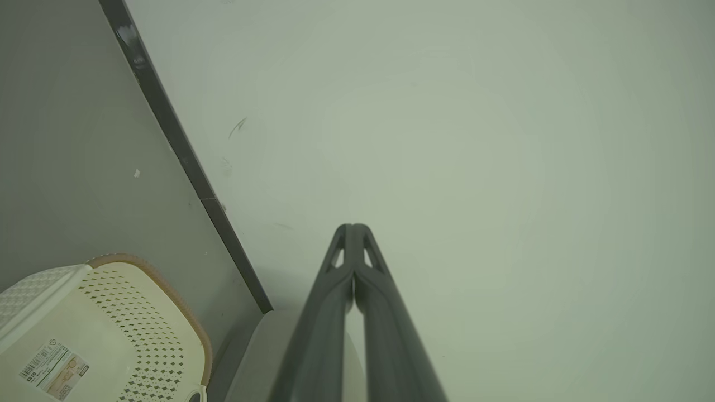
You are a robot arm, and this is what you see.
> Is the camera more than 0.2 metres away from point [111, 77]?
Yes.
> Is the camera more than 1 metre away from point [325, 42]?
No.
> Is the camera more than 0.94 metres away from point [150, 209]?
No.
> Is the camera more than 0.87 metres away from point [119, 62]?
No.
